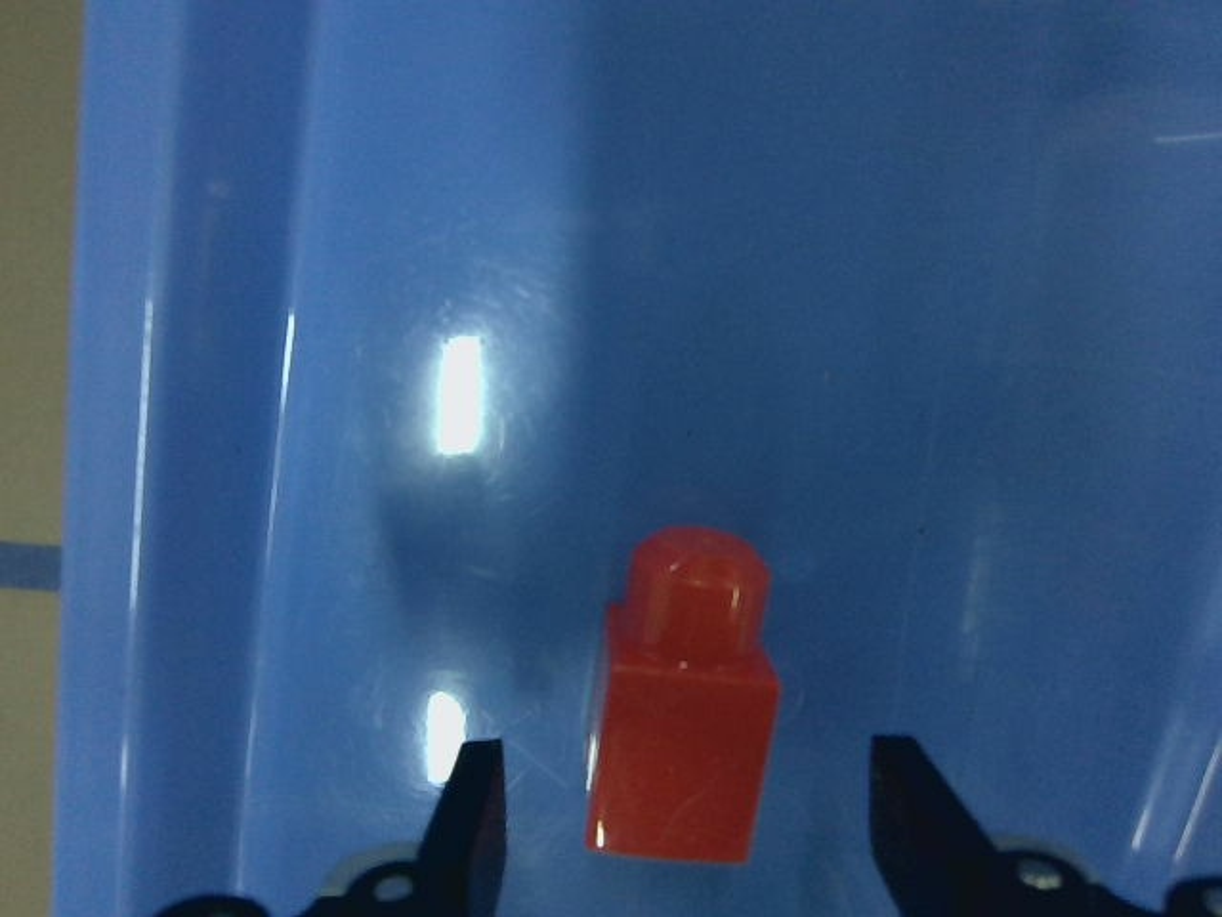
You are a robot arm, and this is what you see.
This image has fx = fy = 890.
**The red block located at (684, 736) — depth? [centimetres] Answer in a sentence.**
The camera is separated from the red block located at (684, 736) by 16.7cm.

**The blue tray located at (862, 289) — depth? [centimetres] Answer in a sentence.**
The camera is separated from the blue tray located at (862, 289) by 18.1cm.

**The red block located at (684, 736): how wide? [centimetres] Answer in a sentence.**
A grasp on the red block located at (684, 736) requires a jaw opening of about 3.3cm.

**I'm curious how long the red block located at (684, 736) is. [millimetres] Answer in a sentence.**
The longest measurement of the red block located at (684, 736) is around 64mm.

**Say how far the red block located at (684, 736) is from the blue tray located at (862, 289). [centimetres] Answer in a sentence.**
The blue tray located at (862, 289) lies at a distance from the red block located at (684, 736) of about 9.6cm.

